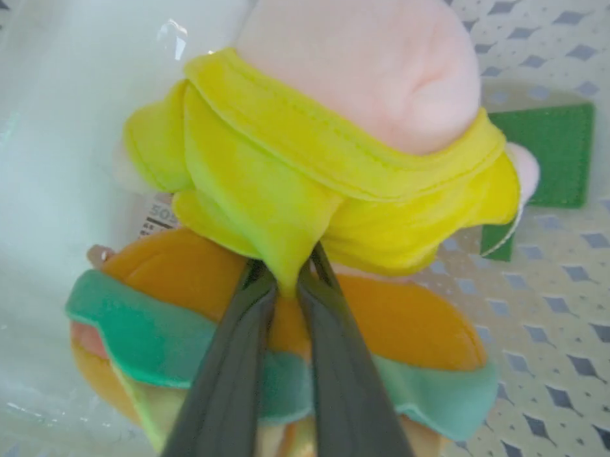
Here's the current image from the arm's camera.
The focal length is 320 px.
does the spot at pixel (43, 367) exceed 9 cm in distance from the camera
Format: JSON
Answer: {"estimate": true}
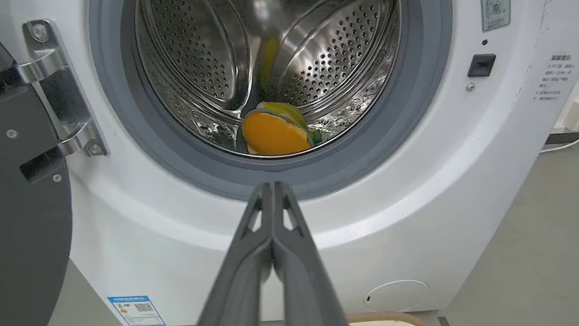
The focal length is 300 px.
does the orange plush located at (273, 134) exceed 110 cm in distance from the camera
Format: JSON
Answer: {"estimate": false}
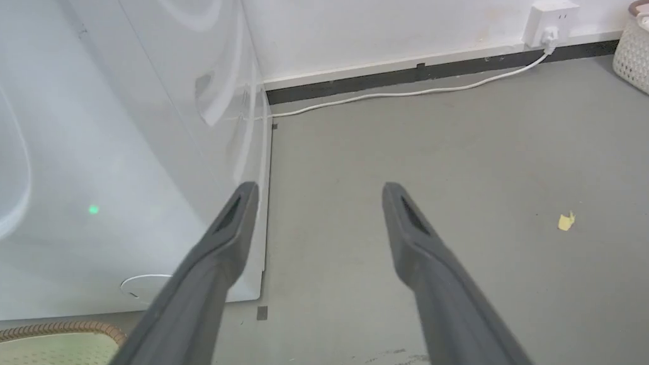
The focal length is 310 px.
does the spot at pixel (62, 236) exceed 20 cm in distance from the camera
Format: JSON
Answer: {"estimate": true}
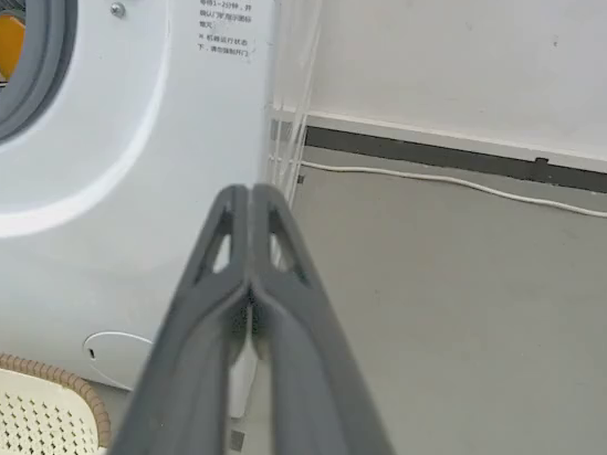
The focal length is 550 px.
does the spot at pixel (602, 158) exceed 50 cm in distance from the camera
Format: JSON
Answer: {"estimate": true}
